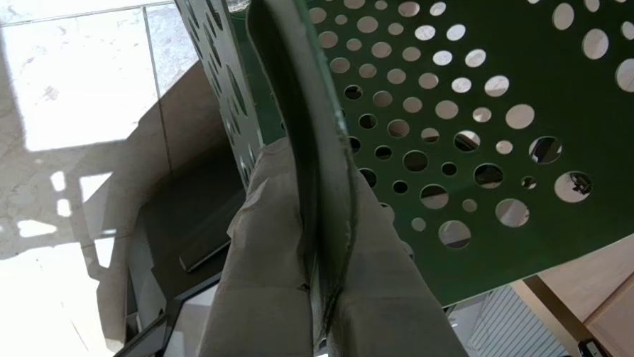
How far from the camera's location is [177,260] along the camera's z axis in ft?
1.414

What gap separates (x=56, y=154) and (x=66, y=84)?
9.5cm

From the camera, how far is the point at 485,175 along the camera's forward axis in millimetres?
293

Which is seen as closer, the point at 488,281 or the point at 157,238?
the point at 488,281

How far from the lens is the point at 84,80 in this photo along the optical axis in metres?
0.468

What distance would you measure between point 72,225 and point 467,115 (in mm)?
516

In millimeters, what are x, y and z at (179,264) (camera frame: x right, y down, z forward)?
(-131, 81, 426)

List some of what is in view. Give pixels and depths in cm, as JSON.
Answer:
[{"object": "basket", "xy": [520, 155], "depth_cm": 29.2}]

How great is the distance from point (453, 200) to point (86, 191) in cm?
46.7

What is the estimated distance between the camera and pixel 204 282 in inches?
15.88

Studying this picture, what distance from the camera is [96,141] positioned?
0.521 m

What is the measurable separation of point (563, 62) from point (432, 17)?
0.105 meters

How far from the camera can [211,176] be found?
1.815 ft

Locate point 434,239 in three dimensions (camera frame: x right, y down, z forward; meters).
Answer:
(0.066, 0.035, 0.273)

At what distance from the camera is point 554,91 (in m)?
0.293

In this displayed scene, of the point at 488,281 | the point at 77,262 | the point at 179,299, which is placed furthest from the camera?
the point at 77,262

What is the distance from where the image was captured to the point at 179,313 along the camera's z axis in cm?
42.3

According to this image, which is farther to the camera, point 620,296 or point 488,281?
point 620,296
